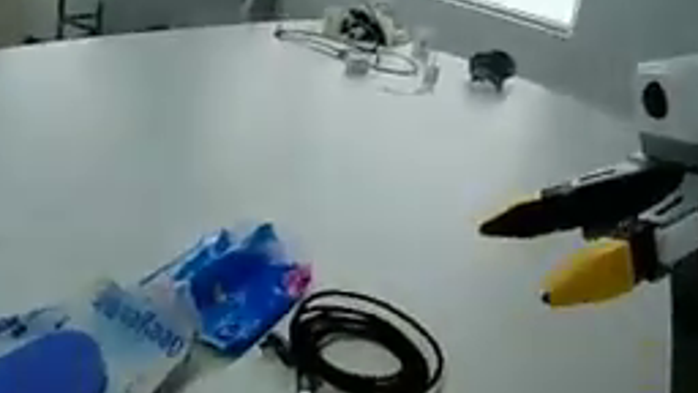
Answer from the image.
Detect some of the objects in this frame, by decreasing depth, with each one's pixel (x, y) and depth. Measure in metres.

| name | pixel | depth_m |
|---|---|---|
| small black device | [494, 69] | 1.503 |
| blue plastic package | [241, 282] | 0.467 |

